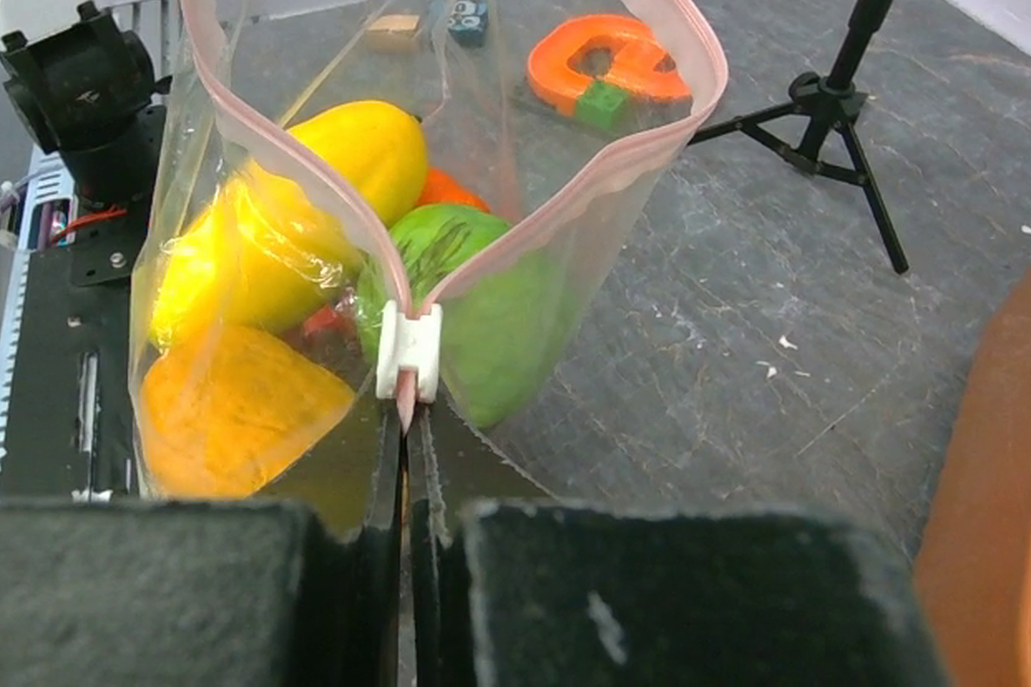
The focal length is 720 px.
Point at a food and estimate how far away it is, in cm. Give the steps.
Location: (243, 405)
Edge pixels: (149, 477), (293, 351)
Apparent size = sqrt((293 - 149)**2 + (477 - 351)**2) = 191 px
True size ~ 5.5 cm
Distance = focal length * true size / apparent size = 720 * 5.5 / 191 = 20.7 cm
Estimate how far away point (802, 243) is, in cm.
48.2
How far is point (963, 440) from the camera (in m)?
0.329
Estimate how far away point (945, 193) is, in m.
0.501
